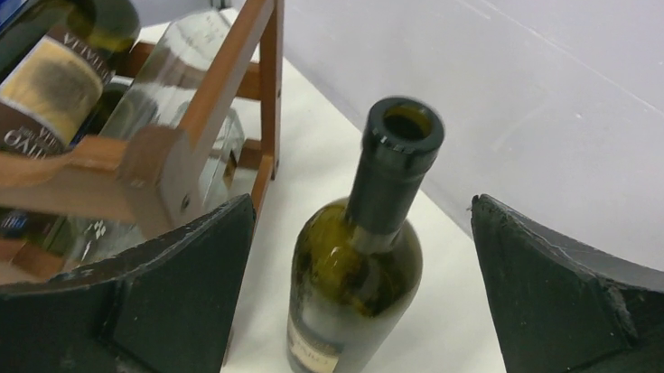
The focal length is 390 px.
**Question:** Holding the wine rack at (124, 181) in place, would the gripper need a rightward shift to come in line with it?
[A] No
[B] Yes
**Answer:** A

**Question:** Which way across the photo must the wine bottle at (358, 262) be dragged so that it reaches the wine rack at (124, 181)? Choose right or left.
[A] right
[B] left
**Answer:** B

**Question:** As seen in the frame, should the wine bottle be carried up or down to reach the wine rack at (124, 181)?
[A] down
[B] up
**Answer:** B

